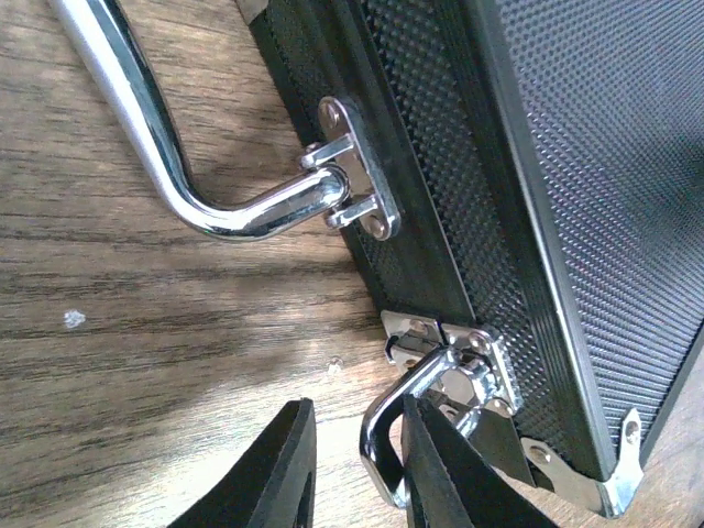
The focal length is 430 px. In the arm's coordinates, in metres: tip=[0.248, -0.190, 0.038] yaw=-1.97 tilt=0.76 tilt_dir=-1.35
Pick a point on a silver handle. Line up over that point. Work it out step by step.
Silver handle: pixel (96, 24)
Spot straight below the gripper: (359, 424)
Error right in the image ≈ -0.045 m
Error up in the image ≈ 0.084 m
Image right, in the arm's axes = (cos(yaw), sin(yaw)) = (cos(-1.97), sin(-1.97)) = (-0.389, -0.921)
Image up, in the arm's axes = (-sin(yaw), cos(yaw)) = (0.921, -0.389)
Move = error right × image right + error up × image up = -0.045 × (-0.389, -0.921) + 0.084 × (0.921, -0.389) = (0.095, 0.009) m
Goal = tip + move = (0.248, -0.190) + (0.095, 0.009) = (0.343, -0.181) m
Distance to move = √(0.095² + 0.009²) = 0.095 m
Lined up already (within 0.02 m)? 0.095 ≥ 0.02, so no
